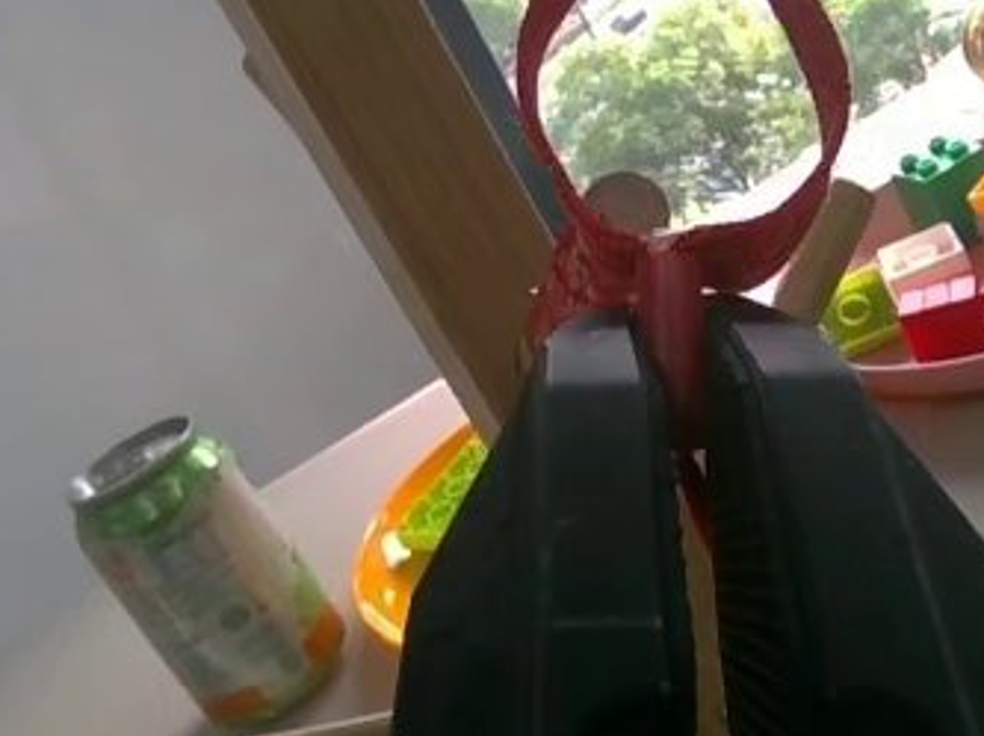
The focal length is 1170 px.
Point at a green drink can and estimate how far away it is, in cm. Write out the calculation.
Pixel: (175, 527)
Edges: (116, 444), (297, 700)
Size in the image = √((297 - 116)² + (700 - 444)²) = 314 px
True size ≈ 12.2 cm
Depth = focal length · true size / size in the image = 1170 · 12.2 / 314 = 45.5 cm
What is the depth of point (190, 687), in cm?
45.3
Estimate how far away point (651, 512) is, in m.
0.069
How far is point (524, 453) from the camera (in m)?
0.075
